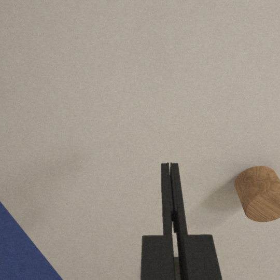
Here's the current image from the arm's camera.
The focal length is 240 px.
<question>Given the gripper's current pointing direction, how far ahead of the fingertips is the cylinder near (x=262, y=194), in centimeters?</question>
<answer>Looks like 4.9cm.</answer>
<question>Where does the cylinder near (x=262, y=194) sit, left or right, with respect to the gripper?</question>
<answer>I'd say right.</answer>
